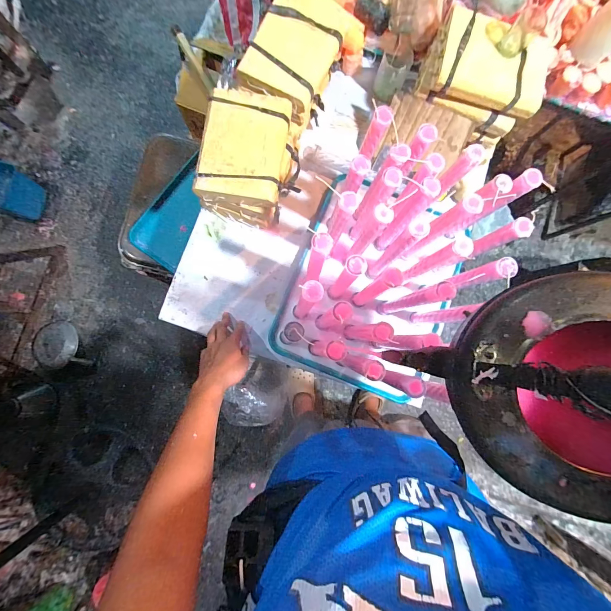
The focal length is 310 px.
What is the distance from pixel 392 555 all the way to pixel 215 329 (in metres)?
0.486

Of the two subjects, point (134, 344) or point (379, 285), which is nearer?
point (379, 285)

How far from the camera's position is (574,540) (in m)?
1.197

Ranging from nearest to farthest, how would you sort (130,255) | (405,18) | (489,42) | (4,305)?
(489,42)
(405,18)
(130,255)
(4,305)

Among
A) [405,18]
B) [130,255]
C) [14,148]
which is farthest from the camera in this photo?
[14,148]

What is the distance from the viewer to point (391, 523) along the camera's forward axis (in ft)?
1.024

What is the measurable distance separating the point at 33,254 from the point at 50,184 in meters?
0.359

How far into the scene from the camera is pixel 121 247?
1023 millimetres

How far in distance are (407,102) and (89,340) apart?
150.6 centimetres

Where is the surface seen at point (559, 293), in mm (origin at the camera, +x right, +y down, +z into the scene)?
(221, -11, 268)

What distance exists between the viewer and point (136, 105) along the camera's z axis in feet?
4.777

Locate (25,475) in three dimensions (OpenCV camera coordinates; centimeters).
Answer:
(-122.0, 74.2, 134.6)

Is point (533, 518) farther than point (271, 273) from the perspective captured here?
Yes

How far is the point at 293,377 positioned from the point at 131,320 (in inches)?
30.91

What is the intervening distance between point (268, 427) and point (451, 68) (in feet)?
4.403

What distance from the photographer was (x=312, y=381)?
4.382ft

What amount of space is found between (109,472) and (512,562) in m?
1.573

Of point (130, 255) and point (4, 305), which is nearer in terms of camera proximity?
point (130, 255)

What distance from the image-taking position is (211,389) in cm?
51.1

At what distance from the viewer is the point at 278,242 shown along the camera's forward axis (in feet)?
2.393

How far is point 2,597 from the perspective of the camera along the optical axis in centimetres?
123.3

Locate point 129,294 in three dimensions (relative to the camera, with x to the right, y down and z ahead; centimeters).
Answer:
(-80.1, -5.2, 140.8)

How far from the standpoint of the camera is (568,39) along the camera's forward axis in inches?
28.68
